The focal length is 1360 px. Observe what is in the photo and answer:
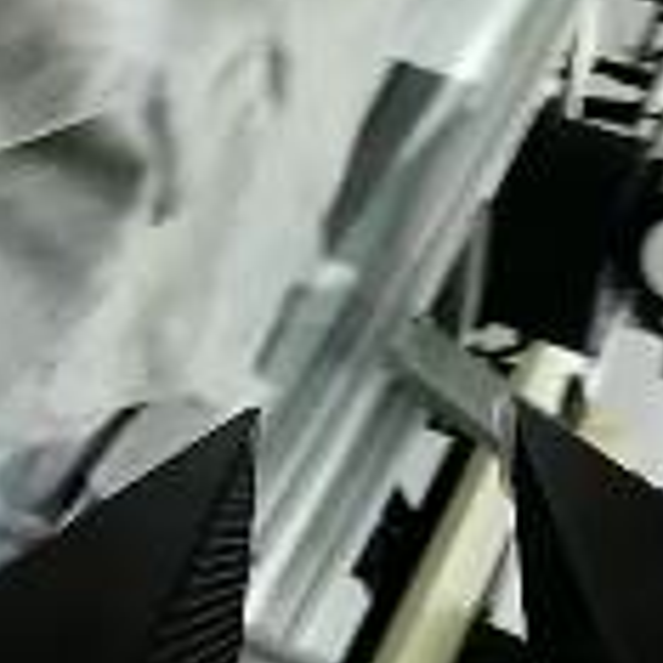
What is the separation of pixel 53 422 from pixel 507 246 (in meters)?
0.43

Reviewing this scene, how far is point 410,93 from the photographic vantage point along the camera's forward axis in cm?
61.9

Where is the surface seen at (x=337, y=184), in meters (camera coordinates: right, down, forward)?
(0.002, -0.060, 0.553)

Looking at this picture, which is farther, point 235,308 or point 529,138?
point 529,138

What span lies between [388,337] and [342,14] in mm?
209

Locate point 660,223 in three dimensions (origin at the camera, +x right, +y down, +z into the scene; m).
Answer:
(0.183, -0.060, 0.749)

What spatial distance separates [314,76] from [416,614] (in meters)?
0.53

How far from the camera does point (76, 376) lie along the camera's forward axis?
1.278 ft

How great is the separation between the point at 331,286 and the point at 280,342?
0.05 meters

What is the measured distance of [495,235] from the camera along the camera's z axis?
78.7cm

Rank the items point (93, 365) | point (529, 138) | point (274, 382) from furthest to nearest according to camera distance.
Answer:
point (529, 138) > point (274, 382) > point (93, 365)

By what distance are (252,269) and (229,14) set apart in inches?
4.35

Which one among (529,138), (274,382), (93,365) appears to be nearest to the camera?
(93,365)

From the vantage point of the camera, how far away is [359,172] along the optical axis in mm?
585

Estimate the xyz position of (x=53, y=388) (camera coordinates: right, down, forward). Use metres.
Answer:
(-0.077, 0.016, 0.383)

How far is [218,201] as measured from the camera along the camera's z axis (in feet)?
1.39

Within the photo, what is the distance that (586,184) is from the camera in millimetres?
751

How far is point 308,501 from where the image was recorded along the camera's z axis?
61.0 centimetres

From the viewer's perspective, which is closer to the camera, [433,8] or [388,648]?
[433,8]

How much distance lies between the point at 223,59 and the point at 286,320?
0.16m

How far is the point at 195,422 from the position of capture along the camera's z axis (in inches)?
19.54

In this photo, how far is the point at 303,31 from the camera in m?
0.45

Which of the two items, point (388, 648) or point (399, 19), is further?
point (388, 648)
